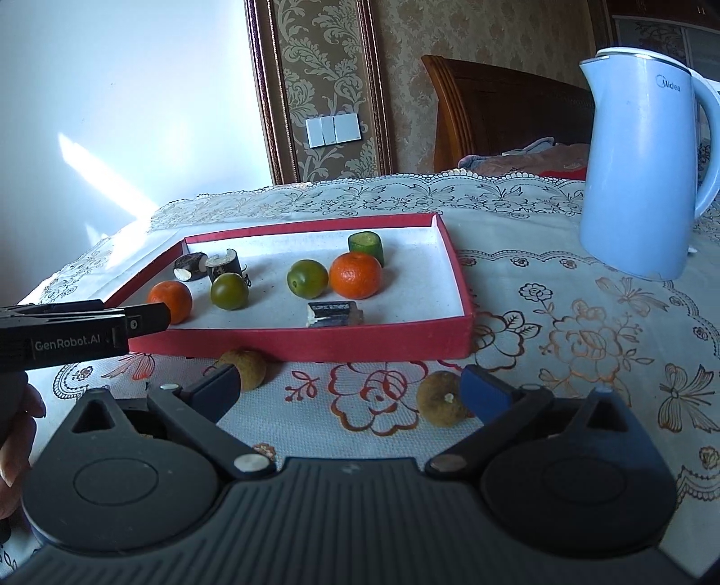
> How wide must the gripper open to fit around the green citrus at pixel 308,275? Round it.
Around 3 cm across.
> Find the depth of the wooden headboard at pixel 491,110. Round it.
The camera is 112 cm from the wooden headboard at pixel 491,110.
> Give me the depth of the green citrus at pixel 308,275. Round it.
It's roughly 27 cm from the lens.
